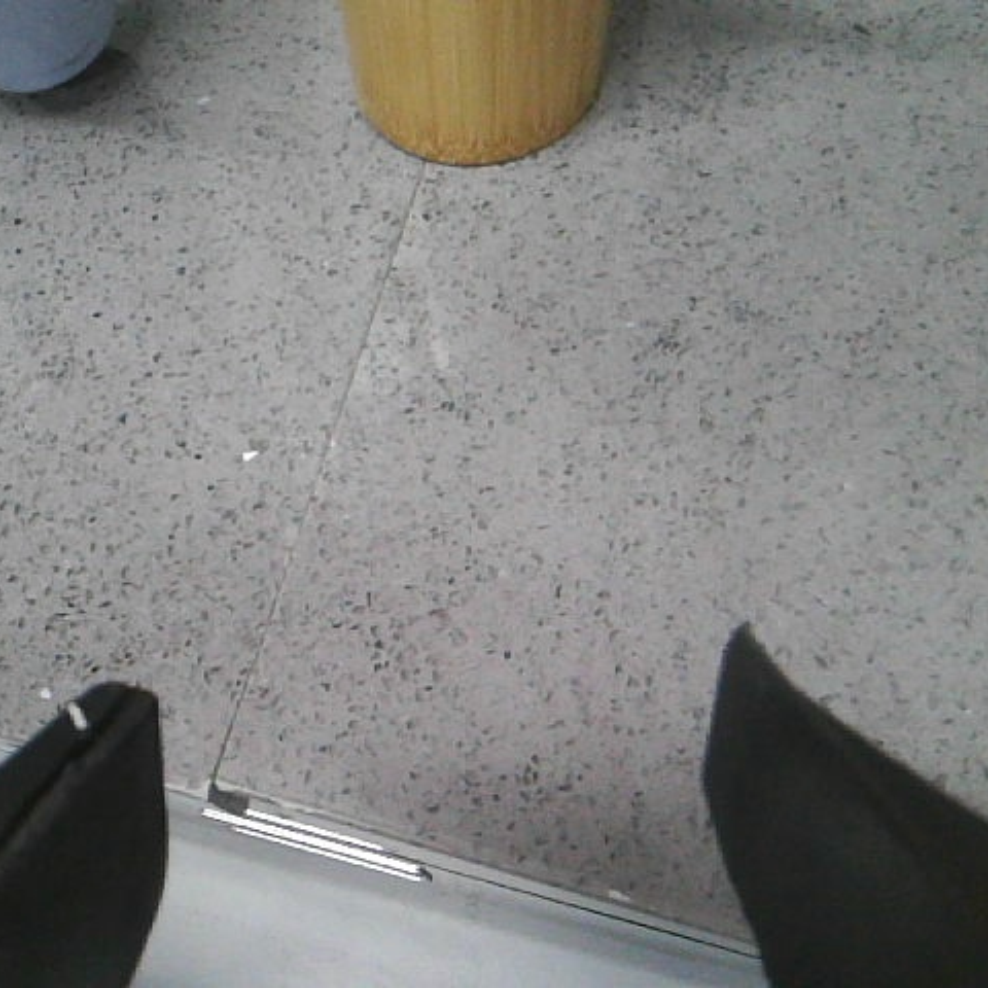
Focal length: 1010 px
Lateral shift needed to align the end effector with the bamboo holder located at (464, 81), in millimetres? 11 millimetres to the right
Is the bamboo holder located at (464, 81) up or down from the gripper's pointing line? up
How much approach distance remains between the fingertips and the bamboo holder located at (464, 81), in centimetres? 20.7 centimetres
